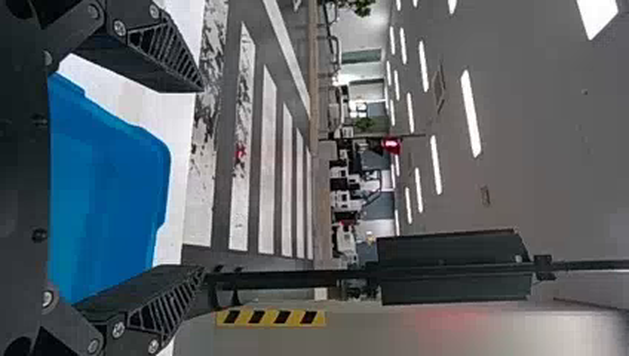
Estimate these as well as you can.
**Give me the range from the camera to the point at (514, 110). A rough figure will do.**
Roughly 3.3 m from the viewpoint.

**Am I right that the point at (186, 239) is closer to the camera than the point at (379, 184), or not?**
Yep.

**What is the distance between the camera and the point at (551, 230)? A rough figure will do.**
2.8 m or so.

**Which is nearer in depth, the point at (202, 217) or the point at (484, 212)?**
Pretty sure it's the point at (202, 217).

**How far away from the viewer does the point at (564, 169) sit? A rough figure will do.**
Maybe 2.6 m.

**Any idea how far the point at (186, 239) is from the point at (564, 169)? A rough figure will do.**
2.9 m or so.

